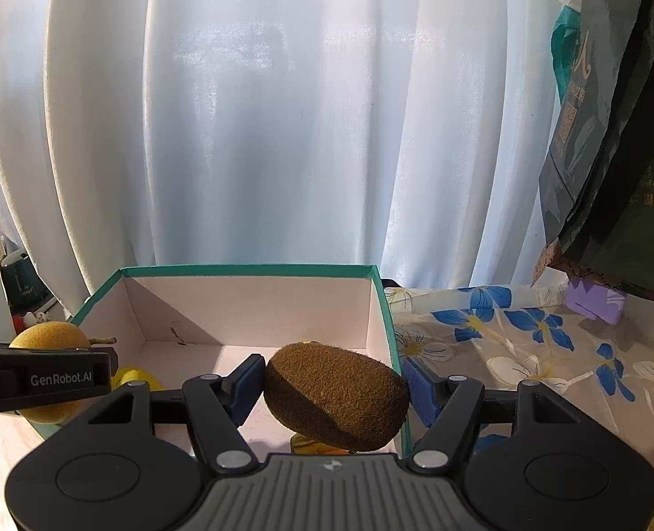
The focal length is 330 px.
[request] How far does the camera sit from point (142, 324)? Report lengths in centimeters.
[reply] 36.5cm
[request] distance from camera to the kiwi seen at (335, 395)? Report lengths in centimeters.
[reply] 11.6cm
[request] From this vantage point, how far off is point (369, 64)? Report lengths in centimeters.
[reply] 35.9cm
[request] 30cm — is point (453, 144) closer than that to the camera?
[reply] no
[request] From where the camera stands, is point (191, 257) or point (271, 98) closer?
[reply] point (271, 98)
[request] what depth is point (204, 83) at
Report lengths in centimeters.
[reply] 34.8cm
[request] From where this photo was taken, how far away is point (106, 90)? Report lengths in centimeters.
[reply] 33.0cm
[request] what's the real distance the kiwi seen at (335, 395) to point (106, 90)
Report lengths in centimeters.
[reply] 46.6cm
